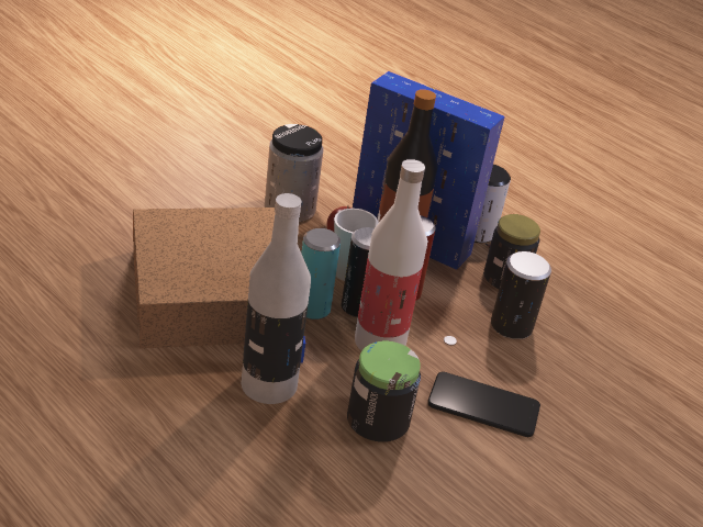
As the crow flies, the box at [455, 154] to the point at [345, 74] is 2.2 ft.
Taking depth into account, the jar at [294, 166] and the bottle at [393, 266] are 1.1 ft apart.
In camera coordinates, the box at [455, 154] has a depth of 5.0 ft.
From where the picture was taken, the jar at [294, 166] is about 5.3 ft away.
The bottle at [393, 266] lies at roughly 4.4 ft from the camera.
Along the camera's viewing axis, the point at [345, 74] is 7.0 ft out.
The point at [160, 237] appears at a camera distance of 4.8 ft.
